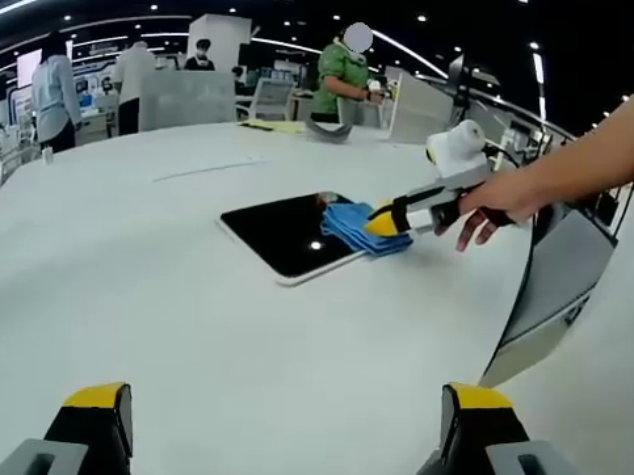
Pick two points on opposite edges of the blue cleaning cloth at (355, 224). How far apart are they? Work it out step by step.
Real size: about 12.3 cm
Edges: (327, 209), (402, 250)
Size in pixels = sqrt((402 - 327)^2 + (250 - 209)^2) = 85 px
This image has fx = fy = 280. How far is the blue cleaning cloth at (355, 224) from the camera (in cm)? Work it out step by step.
Distance = focal length * real size / size in pixels = 280 * 12.3 / 85 = 40.5 cm
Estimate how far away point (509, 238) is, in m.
0.484
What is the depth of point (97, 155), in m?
0.676
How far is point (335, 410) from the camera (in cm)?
18.5
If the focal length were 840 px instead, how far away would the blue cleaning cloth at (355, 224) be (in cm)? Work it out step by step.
Distance = focal length * real size / size in pixels = 840 * 12.3 / 85 = 121.6 cm
